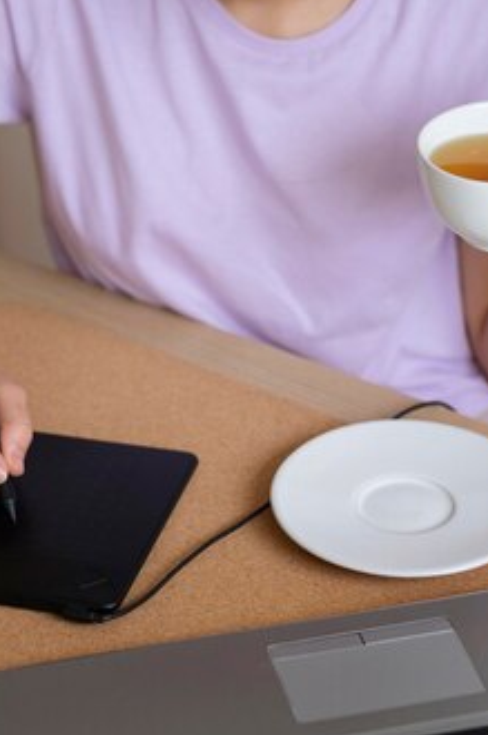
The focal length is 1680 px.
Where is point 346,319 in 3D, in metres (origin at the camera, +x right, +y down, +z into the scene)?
(0.09, -0.04, 1.50)

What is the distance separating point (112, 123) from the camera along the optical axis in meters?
1.45

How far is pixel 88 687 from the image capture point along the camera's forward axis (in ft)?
3.10

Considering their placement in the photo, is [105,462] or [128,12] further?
[128,12]

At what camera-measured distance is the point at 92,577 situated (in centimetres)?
105

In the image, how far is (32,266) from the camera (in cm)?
146

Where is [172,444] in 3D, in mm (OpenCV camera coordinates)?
(-50, 54, 1195)

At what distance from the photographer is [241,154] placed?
1449 millimetres

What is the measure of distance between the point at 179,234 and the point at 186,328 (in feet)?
0.43

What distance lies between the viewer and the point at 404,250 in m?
1.47

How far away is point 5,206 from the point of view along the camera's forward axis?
235 cm

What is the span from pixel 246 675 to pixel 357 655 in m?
0.07

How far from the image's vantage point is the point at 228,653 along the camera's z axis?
968 millimetres

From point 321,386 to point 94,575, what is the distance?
282mm

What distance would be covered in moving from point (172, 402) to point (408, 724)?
40cm

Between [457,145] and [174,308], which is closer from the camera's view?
[457,145]

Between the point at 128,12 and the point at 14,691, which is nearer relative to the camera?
the point at 14,691

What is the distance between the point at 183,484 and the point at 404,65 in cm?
47

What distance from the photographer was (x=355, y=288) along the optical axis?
1485 mm

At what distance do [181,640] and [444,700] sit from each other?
0.52 ft

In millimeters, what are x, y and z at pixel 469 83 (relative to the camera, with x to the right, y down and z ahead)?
(192, -242, 1419)

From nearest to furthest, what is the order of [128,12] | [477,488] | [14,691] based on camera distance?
1. [14,691]
2. [477,488]
3. [128,12]

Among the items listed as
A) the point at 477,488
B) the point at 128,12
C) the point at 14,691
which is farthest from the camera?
the point at 128,12
